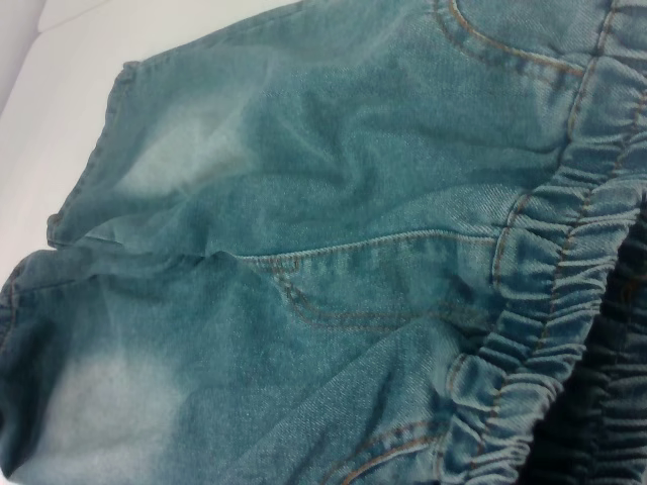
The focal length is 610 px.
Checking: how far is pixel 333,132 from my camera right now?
12.7 inches
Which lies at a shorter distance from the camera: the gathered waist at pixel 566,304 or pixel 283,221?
The gathered waist at pixel 566,304
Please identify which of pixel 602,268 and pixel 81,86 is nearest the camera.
Pixel 602,268
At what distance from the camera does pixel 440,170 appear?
10.8 inches
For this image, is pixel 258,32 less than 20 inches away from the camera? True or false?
True
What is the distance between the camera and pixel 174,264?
15.4 inches
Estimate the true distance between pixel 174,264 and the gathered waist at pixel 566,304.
10.0 inches
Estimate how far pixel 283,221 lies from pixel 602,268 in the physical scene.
6.8 inches
